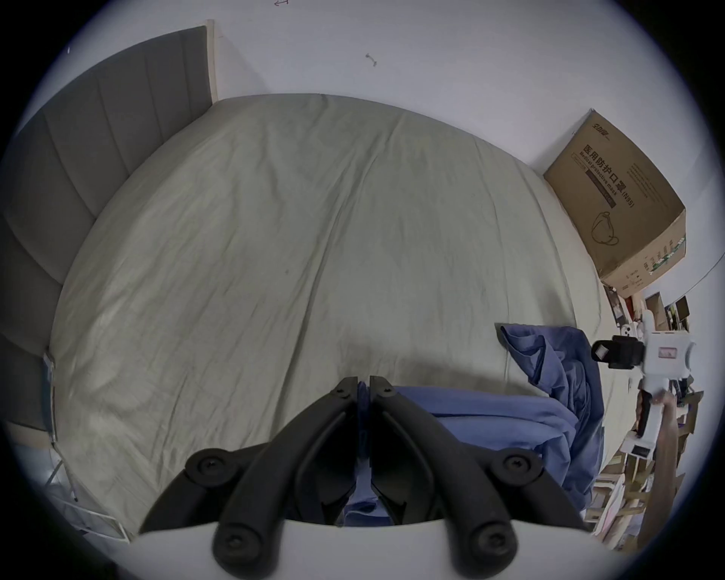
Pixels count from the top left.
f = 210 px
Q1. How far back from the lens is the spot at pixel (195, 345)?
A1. That's 172 millimeters.

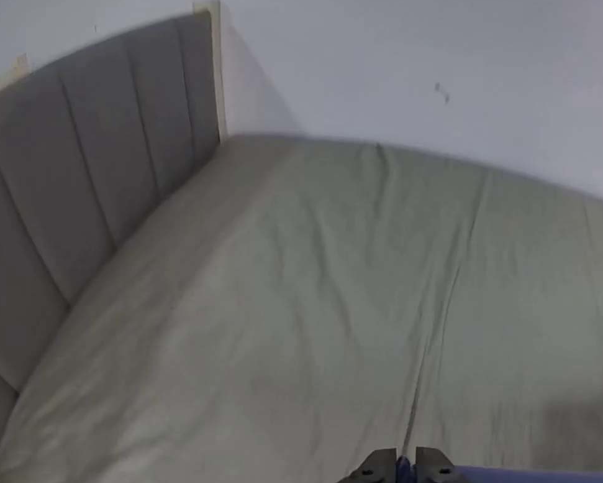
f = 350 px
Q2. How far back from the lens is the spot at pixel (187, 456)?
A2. That's 337 millimeters.

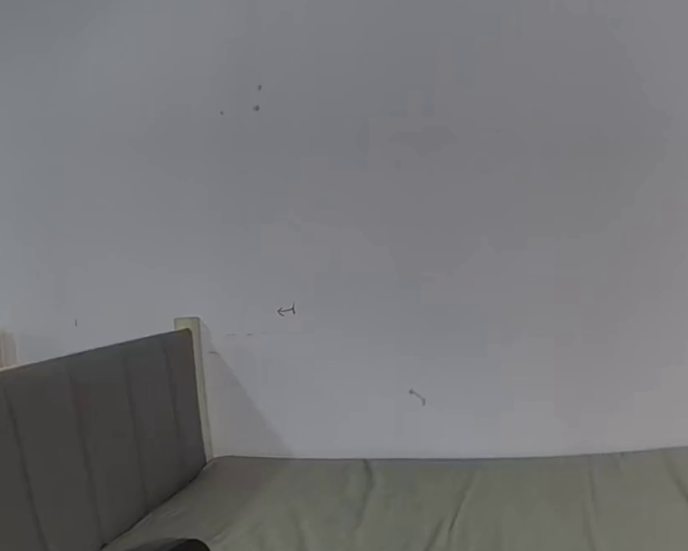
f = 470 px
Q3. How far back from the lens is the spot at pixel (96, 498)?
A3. That's 748 millimeters.

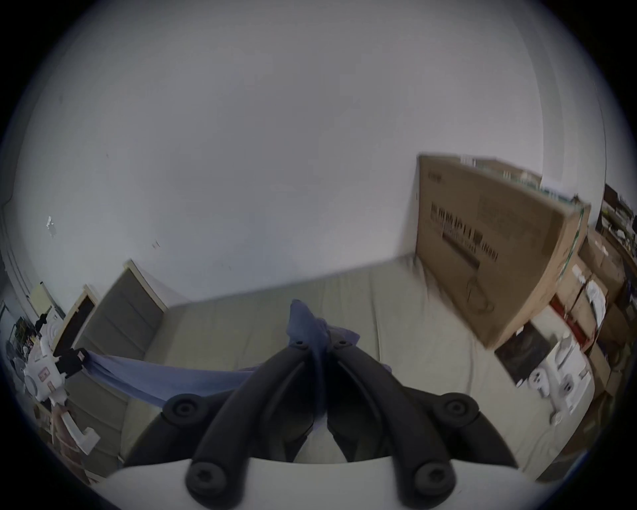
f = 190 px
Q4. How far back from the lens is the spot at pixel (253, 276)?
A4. That's 852 millimeters.

